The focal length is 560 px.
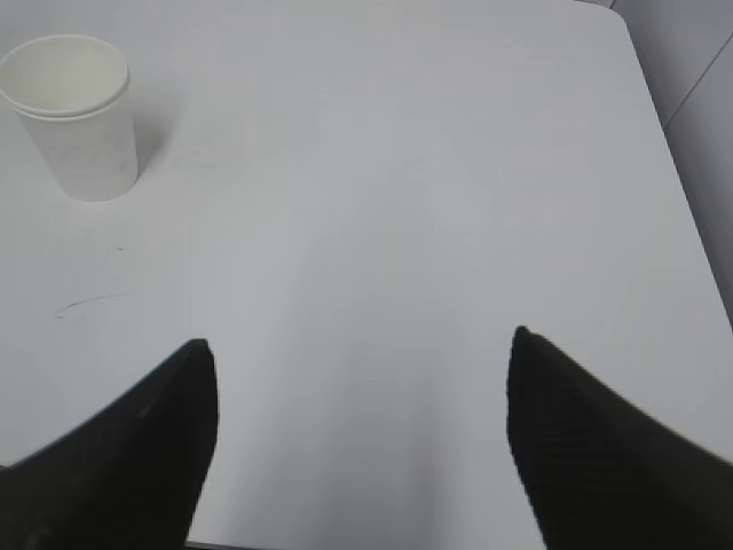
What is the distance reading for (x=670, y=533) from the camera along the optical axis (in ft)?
0.210

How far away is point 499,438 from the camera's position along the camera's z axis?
336 mm

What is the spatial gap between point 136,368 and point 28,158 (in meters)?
0.191

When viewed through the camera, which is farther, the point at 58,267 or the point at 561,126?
the point at 561,126

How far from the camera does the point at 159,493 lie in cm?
8.8

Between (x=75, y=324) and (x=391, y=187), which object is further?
(x=391, y=187)

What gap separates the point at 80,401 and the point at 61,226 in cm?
12.8

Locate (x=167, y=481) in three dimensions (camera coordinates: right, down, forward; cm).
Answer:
(-3.3, 3.7, 9.2)

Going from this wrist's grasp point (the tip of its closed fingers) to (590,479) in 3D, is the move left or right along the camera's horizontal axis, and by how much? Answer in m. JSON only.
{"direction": "right", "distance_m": 0.034}

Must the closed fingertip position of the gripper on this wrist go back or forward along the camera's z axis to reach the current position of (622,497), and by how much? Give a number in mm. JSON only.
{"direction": "back", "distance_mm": 46}

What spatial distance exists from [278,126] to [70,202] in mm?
166

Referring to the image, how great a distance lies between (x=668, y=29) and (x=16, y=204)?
612 mm

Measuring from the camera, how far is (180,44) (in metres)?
0.507

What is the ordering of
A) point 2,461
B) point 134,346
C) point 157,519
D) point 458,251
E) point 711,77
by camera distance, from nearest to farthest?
point 157,519
point 2,461
point 134,346
point 458,251
point 711,77

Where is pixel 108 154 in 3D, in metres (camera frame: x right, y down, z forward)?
(-0.167, -0.064, 0.363)

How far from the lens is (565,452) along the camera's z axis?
9.4 cm

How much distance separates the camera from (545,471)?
0.102 m

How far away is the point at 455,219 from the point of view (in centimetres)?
43.3

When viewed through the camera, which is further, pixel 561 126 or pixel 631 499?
pixel 561 126

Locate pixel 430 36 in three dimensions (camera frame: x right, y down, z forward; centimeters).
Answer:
(6.2, -22.1, 57.2)

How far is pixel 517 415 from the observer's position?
0.116 metres

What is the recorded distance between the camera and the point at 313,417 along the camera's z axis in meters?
0.328

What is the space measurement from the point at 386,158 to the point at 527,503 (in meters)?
0.272

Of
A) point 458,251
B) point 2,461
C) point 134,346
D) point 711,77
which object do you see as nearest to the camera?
point 2,461

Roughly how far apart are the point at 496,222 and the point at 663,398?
164mm

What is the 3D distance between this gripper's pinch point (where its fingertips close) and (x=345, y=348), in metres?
0.238

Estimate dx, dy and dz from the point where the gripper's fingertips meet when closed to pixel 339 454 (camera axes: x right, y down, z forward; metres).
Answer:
(-0.015, 0.087, 0.197)
